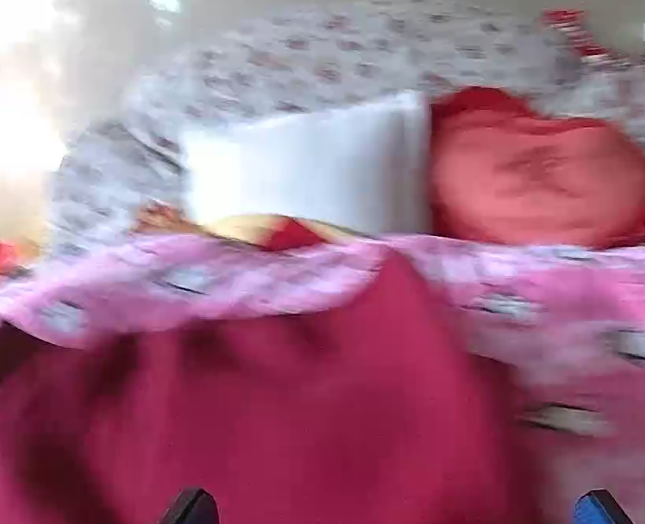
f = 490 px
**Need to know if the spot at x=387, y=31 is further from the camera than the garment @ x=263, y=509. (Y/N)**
Y

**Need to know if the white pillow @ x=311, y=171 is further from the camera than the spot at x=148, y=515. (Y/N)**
Y

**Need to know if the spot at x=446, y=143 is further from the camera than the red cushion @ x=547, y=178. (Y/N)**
Y

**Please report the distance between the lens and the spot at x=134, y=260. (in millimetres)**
roughly 483 millimetres

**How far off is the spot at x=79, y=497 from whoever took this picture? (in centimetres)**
roughly 20.6 centimetres

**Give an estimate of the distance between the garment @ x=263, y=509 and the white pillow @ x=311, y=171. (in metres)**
roughly 0.588 metres

